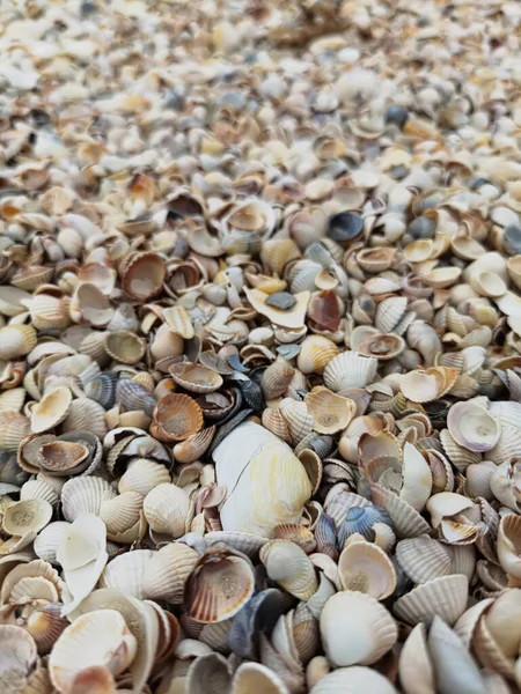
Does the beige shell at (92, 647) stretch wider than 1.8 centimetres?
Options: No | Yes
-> Yes
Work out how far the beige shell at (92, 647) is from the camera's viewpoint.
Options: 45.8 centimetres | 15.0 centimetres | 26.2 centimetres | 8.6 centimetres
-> 26.2 centimetres
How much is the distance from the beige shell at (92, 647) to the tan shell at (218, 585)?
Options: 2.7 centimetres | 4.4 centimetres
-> 4.4 centimetres
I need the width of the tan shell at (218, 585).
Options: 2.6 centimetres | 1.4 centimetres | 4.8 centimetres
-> 2.6 centimetres
